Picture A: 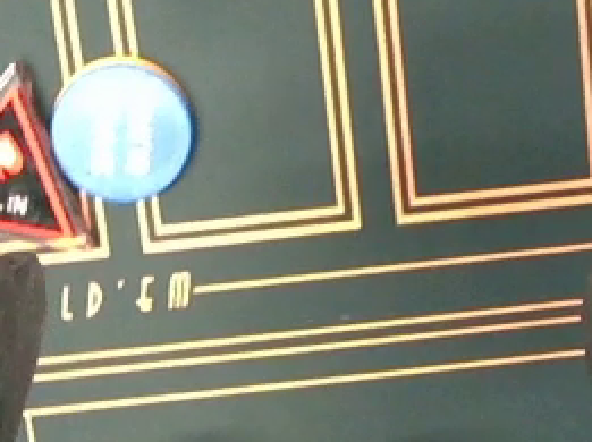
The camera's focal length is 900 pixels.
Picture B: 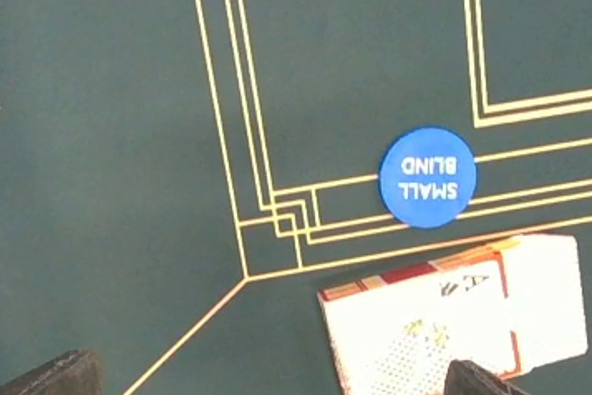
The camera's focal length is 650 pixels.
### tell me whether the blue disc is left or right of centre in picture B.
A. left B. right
B. right

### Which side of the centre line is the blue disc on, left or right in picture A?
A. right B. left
B. left

